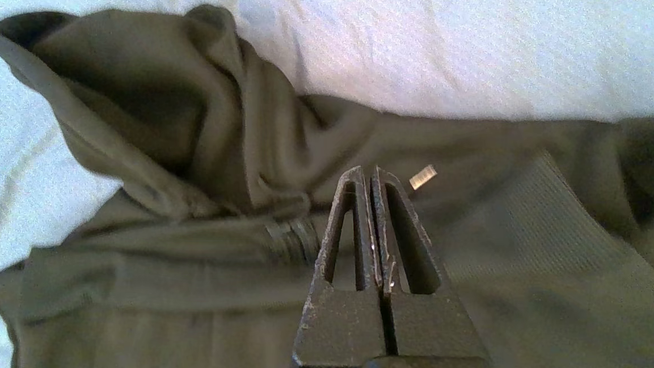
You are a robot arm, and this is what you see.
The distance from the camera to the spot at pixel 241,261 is 11.3in.
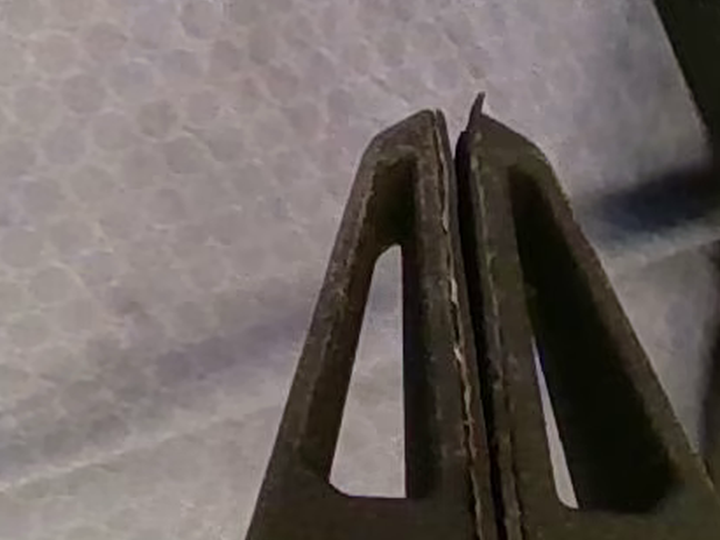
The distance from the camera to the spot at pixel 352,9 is 8.2in.
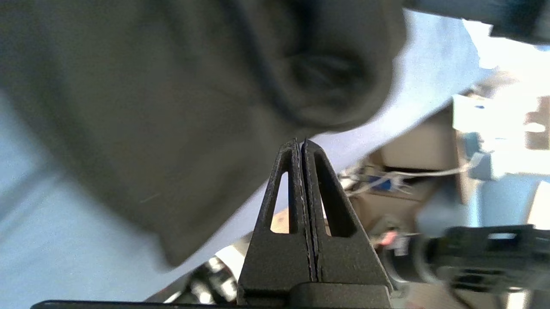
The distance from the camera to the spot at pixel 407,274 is 19.1in.
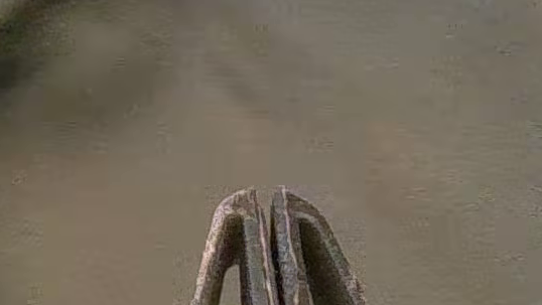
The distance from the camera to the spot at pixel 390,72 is 7.2in.
